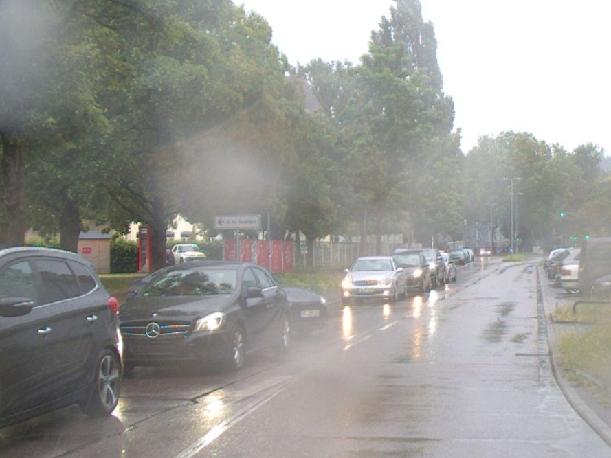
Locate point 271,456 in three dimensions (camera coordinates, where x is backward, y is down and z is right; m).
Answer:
(-8.75, 1.71, -0.27)

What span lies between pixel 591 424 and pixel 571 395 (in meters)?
1.87

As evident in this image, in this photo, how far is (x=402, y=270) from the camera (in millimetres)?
35479

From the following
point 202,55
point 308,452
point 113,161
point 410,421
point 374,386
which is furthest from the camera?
point 202,55

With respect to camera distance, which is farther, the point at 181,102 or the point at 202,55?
the point at 202,55

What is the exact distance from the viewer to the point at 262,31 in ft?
184

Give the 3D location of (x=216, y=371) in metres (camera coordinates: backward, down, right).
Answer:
(-14.40, 1.76, -1.14)

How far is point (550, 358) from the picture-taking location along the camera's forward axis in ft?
55.9

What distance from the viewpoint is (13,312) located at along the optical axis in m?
8.93

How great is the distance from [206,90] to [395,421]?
2294 centimetres

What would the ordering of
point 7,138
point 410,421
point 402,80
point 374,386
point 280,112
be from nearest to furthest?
point 410,421 < point 374,386 < point 7,138 < point 280,112 < point 402,80

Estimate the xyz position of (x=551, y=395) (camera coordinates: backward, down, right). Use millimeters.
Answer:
(-12297, 1787, 2764)

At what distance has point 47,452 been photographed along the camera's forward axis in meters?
9.23

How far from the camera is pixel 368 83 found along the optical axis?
2139 inches

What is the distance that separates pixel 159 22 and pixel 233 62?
23283 millimetres

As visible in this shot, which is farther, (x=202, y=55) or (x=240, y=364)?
(x=202, y=55)

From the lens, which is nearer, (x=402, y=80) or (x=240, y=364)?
(x=240, y=364)

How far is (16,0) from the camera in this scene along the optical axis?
16329mm

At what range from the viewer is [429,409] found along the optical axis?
36.5 ft

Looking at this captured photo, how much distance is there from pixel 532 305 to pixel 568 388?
66.6 feet

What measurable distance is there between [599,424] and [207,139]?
82.8ft

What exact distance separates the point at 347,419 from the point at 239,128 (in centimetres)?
2519

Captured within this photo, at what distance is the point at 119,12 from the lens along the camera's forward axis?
62.9ft
